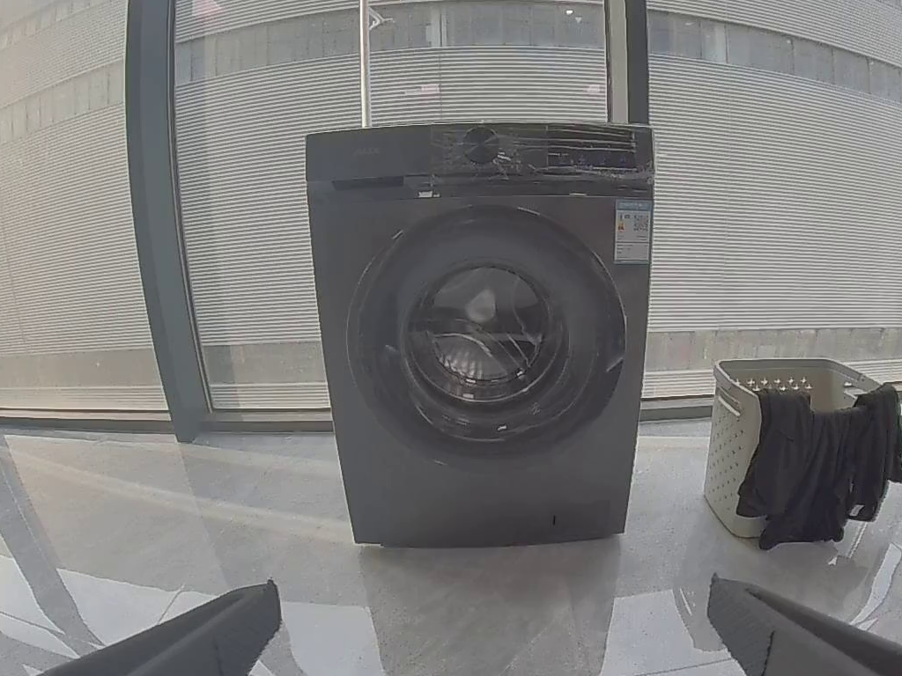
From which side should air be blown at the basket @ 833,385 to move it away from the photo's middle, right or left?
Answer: left
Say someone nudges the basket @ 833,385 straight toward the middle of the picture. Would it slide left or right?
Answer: left
